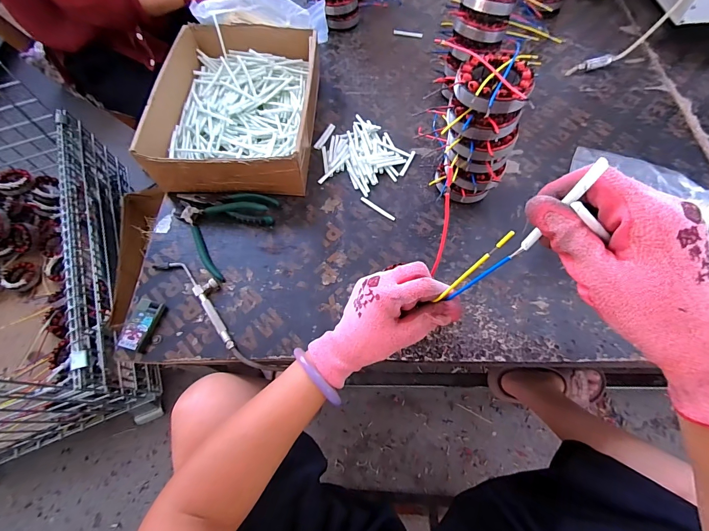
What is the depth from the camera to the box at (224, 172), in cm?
58.3
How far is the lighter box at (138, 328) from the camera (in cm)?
45.8
